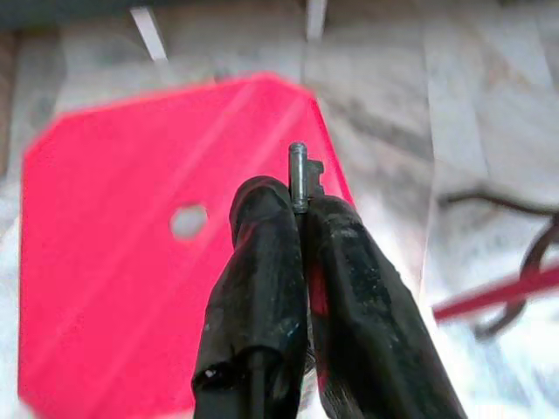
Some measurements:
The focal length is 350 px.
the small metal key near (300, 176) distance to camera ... 10 centimeters
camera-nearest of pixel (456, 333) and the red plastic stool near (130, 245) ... The red plastic stool near (130, 245)
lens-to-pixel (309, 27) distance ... 89 centimeters
